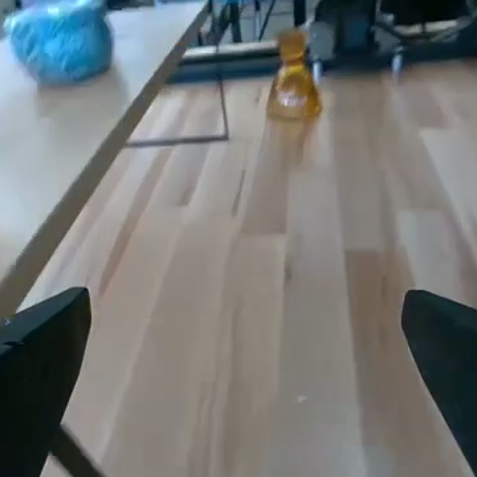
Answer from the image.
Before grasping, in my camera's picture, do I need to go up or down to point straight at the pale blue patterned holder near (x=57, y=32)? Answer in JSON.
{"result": "up"}

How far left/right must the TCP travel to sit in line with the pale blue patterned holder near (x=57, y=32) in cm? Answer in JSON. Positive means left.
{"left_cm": 9.9}

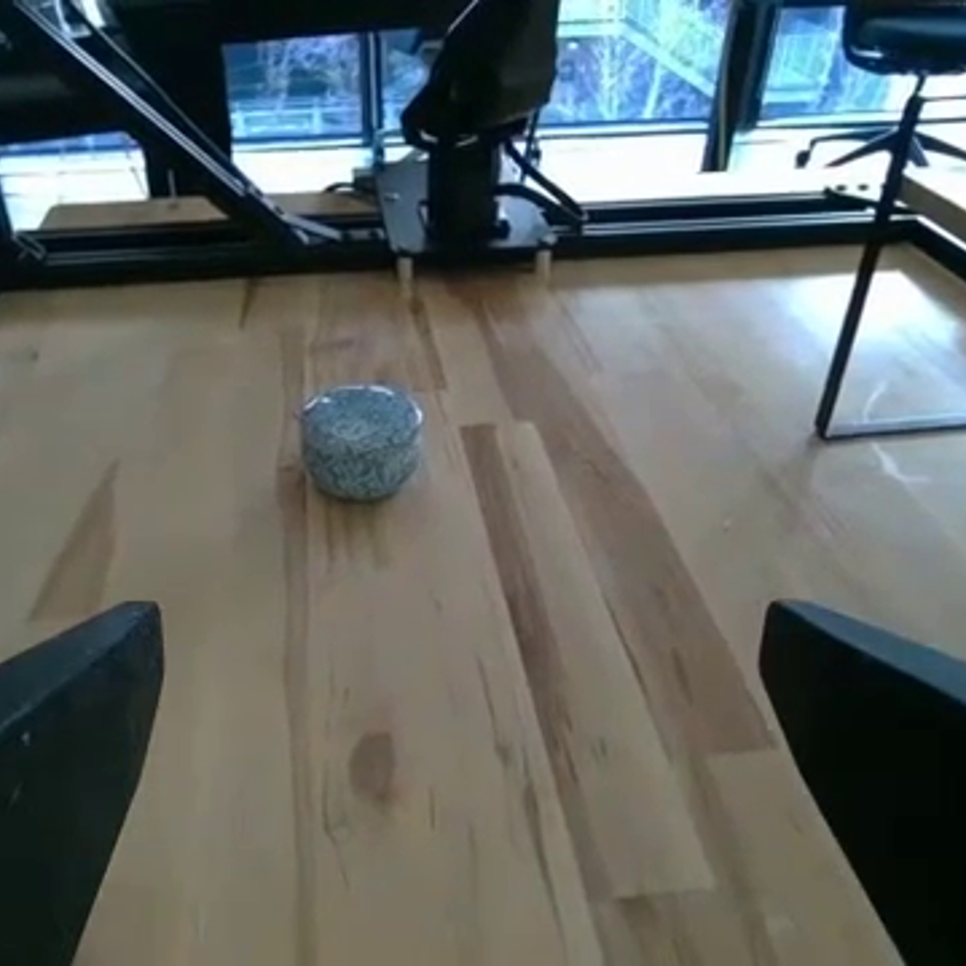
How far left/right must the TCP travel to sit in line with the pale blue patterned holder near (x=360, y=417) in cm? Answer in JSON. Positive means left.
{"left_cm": 3.1}

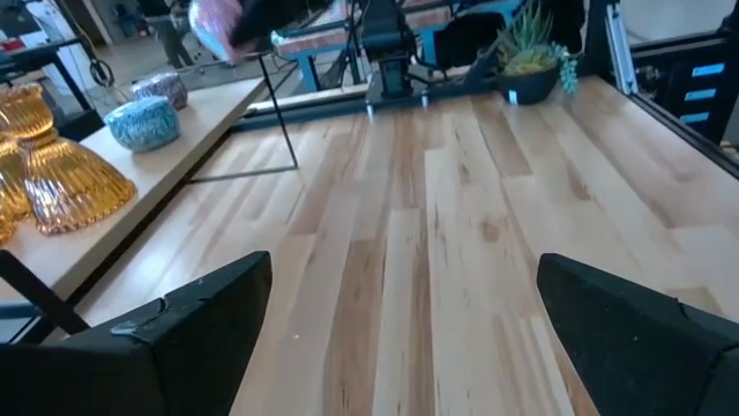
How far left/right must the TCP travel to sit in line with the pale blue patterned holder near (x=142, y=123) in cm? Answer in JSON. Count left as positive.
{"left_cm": 22.9}

